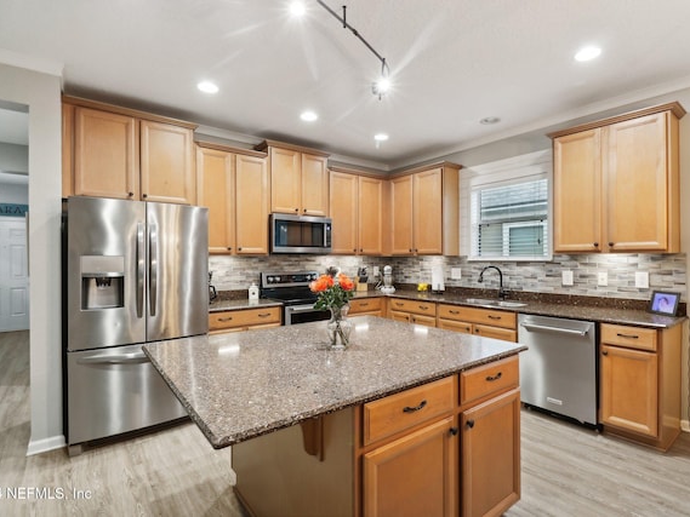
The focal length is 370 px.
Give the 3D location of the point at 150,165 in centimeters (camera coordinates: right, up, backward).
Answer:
(-165, 79, -313)

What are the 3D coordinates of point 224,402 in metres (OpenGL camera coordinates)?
(-0.38, -0.46, -1.17)

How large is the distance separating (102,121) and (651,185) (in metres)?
4.26

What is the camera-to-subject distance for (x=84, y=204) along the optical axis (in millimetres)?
2597

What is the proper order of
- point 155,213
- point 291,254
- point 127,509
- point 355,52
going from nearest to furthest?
point 127,509
point 355,52
point 155,213
point 291,254

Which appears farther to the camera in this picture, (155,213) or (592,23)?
(155,213)

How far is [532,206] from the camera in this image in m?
3.85

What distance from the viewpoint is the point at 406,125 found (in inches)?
150

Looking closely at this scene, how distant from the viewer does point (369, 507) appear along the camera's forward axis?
49.3 inches

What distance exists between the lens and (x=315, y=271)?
4653mm

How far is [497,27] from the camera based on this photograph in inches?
84.7

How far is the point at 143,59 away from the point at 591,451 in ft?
13.4

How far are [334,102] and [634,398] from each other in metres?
3.24

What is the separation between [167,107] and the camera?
3.29 metres

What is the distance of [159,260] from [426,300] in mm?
2636

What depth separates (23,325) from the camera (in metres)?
6.72

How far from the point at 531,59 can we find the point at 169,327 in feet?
10.9

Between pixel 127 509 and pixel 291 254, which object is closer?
pixel 127 509

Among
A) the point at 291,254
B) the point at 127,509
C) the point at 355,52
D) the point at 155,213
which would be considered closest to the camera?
the point at 127,509

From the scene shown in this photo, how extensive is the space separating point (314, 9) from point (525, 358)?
3.03m

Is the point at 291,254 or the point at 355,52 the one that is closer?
the point at 355,52

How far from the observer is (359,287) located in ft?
15.9

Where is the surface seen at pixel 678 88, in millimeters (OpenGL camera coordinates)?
(2567, 1307, -2826)
